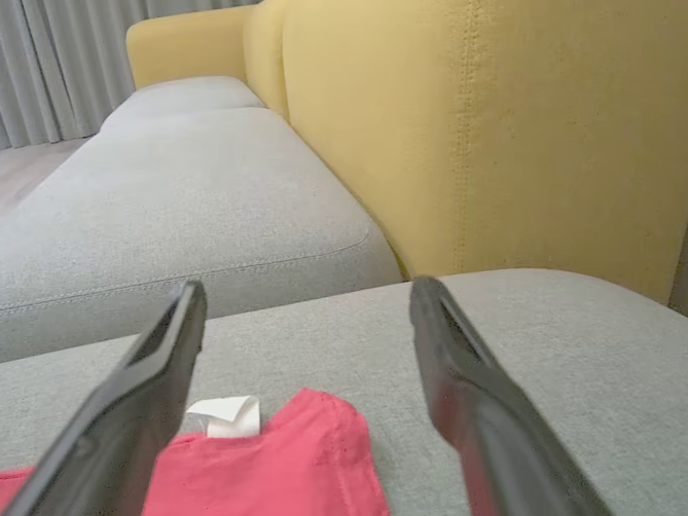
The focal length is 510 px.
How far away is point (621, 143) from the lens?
0.513m

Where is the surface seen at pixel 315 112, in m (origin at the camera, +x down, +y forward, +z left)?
(-0.302, 1.053, 0.061)

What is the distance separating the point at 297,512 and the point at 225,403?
0.069 m

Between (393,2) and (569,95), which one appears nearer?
(569,95)

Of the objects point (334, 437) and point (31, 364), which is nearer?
point (334, 437)

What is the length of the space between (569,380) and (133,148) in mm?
924

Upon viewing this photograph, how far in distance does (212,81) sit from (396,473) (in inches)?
86.50

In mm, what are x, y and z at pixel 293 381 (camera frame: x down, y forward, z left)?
(73, 296, 30)

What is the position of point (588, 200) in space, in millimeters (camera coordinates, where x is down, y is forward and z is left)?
(-58, 532, -246)

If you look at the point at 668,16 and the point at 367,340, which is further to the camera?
the point at 668,16

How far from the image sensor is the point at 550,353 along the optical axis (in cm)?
31.8

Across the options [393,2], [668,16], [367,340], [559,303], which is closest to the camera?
[367,340]

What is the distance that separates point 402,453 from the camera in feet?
0.799

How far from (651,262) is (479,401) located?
0.605m

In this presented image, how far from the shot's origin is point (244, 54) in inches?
95.13

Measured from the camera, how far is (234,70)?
2512 millimetres

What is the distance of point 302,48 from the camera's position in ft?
3.690

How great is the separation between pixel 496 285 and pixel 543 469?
1.203 feet

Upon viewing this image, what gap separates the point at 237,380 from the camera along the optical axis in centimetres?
30.0

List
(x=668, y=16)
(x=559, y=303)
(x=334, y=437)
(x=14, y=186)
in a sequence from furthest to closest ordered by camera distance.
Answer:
(x=14, y=186)
(x=668, y=16)
(x=559, y=303)
(x=334, y=437)

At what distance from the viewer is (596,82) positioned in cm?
48.1

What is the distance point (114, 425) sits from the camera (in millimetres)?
69

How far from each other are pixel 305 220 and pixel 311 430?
40.3 centimetres
